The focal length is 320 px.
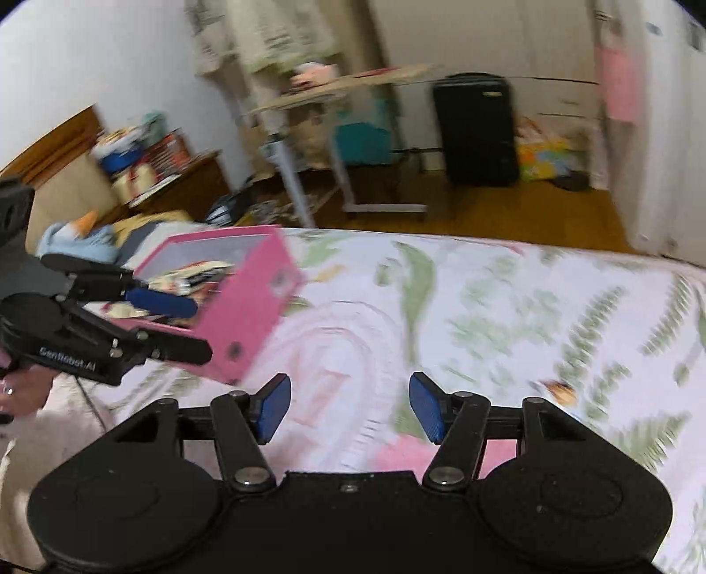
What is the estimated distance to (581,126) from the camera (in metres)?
1.13

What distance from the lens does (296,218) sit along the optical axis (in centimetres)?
161.0

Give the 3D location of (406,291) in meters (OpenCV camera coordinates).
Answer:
(0.078, -0.020, 0.436)

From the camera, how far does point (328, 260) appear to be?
0.55 m

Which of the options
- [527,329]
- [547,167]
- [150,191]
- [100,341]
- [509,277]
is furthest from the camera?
[547,167]

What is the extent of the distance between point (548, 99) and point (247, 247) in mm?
1573

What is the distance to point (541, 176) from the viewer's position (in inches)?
52.63

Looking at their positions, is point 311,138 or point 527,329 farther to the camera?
point 311,138

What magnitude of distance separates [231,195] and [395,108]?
33.99 inches

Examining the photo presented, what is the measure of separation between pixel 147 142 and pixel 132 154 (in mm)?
162

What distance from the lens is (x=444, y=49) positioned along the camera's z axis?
1153mm

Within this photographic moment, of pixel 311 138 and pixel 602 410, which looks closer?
pixel 602 410

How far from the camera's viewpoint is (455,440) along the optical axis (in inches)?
2.91

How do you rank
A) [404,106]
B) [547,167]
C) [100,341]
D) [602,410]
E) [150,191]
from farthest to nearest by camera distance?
[404,106], [547,167], [150,191], [602,410], [100,341]

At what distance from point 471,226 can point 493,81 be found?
65.9cm

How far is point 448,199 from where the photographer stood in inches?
56.19

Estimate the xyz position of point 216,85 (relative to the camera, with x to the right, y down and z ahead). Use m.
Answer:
(-0.795, -1.335, 1.554)

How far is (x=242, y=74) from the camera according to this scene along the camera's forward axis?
157.3cm

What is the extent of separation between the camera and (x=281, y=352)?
1.406 ft

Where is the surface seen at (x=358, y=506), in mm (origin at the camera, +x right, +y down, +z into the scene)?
(2, 34, 48)

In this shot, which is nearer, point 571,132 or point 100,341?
point 100,341

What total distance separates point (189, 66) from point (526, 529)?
2.15m

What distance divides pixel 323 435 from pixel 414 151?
160.4 centimetres
